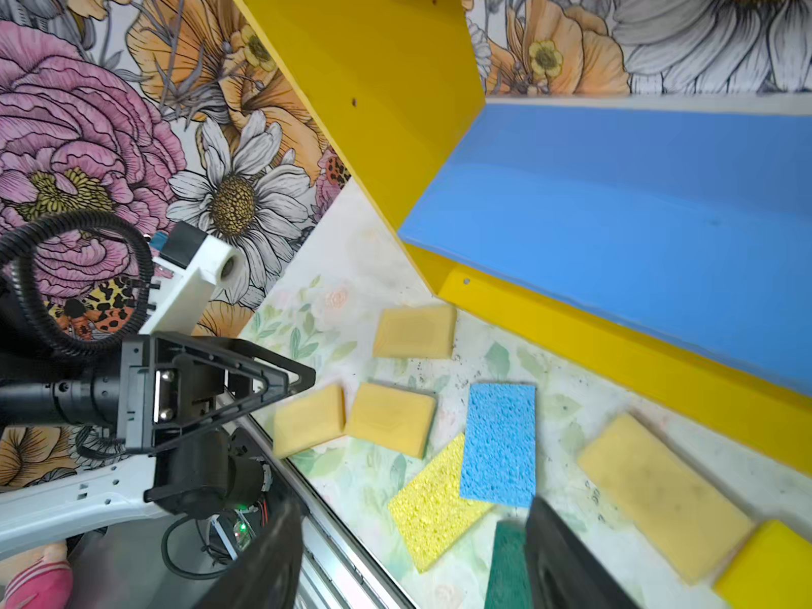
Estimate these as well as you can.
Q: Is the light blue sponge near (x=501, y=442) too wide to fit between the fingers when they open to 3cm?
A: Yes.
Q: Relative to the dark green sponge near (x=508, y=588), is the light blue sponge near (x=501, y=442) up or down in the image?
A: up
